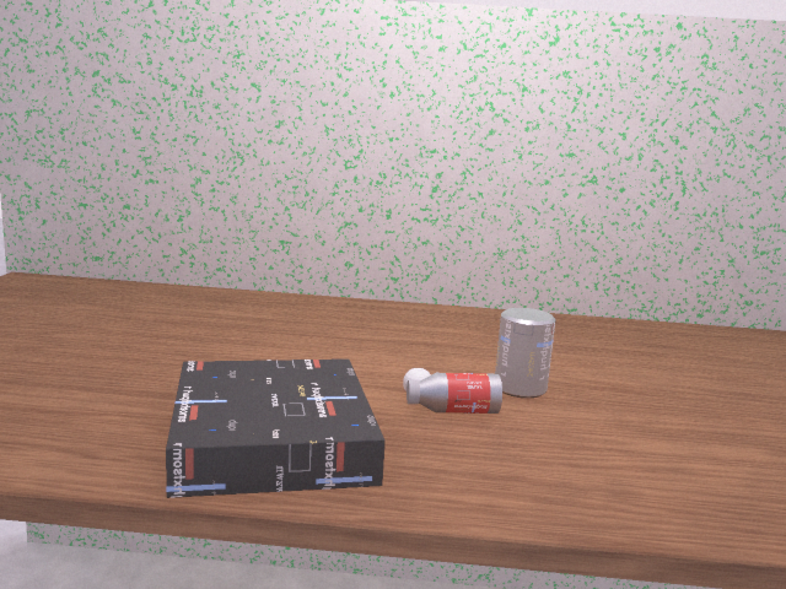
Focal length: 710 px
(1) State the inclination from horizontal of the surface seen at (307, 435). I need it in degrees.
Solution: 0
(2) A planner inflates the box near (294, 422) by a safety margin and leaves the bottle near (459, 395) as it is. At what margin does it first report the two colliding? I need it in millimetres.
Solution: 66
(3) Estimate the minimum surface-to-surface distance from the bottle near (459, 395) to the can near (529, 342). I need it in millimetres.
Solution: 41
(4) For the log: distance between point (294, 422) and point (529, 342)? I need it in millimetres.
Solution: 362
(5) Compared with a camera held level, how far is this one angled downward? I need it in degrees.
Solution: 14
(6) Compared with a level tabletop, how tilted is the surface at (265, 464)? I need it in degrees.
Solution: 90
